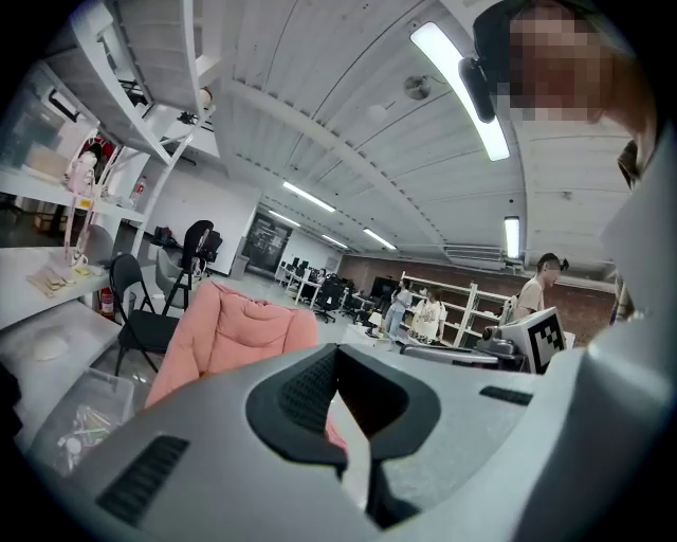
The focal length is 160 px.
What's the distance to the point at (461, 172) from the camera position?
60.6 in
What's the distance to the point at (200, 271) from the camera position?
117.6 in
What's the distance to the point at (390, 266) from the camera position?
214.1 in
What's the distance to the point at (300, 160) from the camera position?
101.1 in
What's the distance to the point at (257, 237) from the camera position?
189.4 in
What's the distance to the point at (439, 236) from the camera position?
132.5 in
